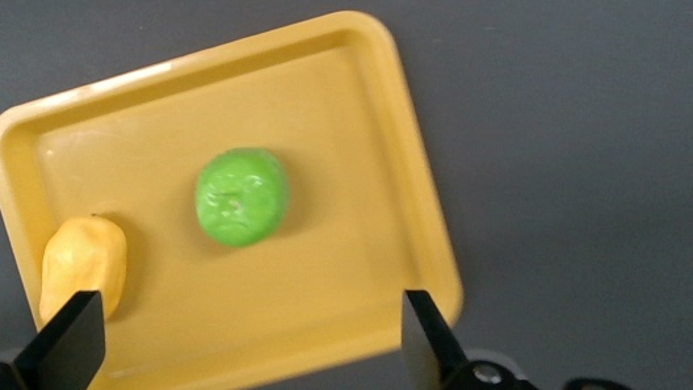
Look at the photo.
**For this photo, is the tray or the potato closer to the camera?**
potato

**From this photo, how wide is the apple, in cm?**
7.0

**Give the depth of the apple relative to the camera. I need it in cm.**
36.8

